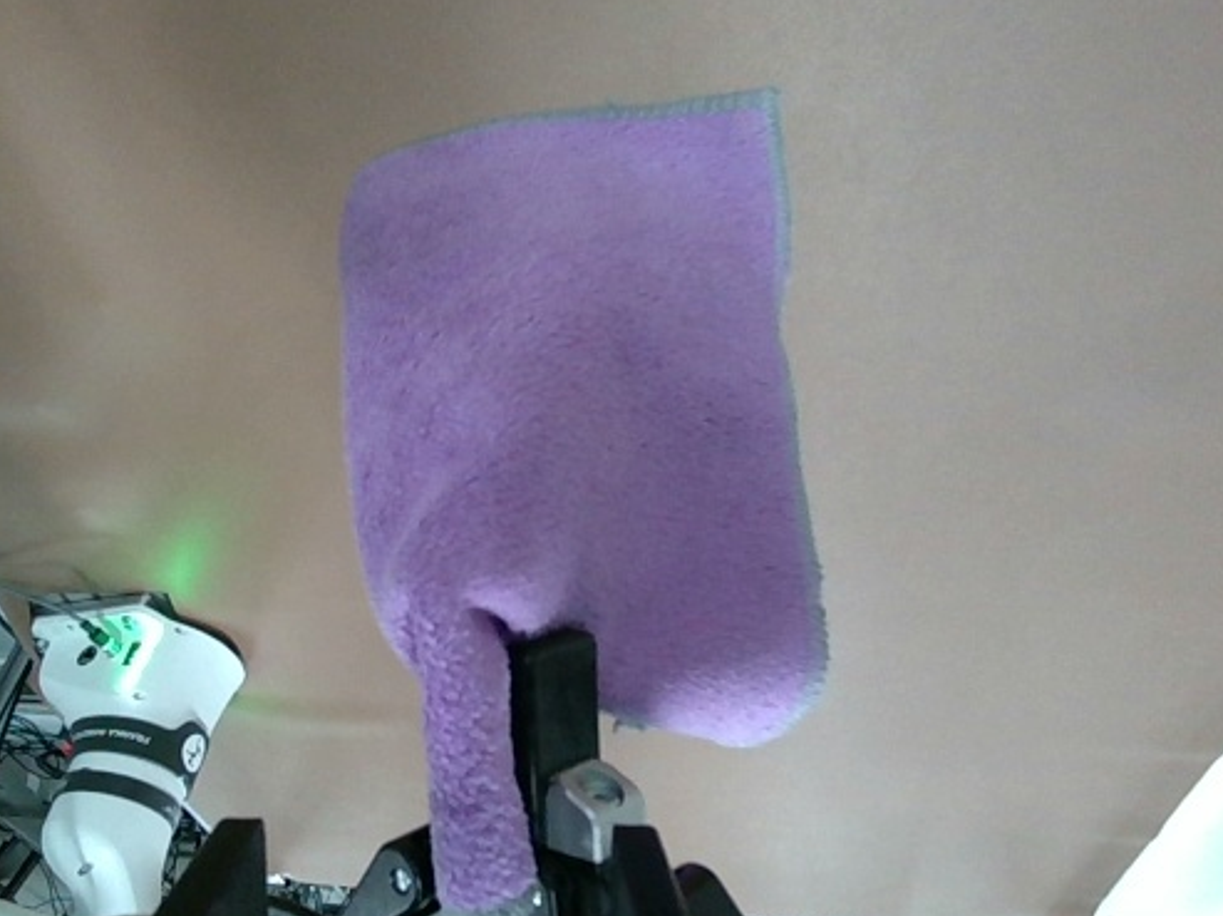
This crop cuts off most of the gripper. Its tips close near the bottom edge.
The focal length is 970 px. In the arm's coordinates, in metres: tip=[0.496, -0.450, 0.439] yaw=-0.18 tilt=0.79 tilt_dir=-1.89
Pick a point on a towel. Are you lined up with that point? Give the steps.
Towel: pixel (574, 413)
Where the gripper would land if lowered vertically: (436, 905)
Error right in the picture ≈ 0.018 m
Error up in the picture ≈ 0.073 m
Picture right, in the arm's axes = (cos(yaw), sin(yaw)) = (cos(-0.18), sin(-0.18)) = (0.984, -0.179)
Picture up, in the arm's axes = (-sin(yaw), cos(yaw)) = (0.179, 0.984)
Move = error right × picture right + error up × picture up = 0.018 × (0.984, -0.179) + 0.073 × (0.179, 0.984) = (0.031, 0.069) m
Goal = tip + move = (0.496, -0.450) + (0.031, 0.069) = (0.527, -0.381) m
Length of the move = √(0.031² + 0.069²) = 0.076 m
Lined up (within 0.02 m)? 0.076 ≥ 0.02, so no
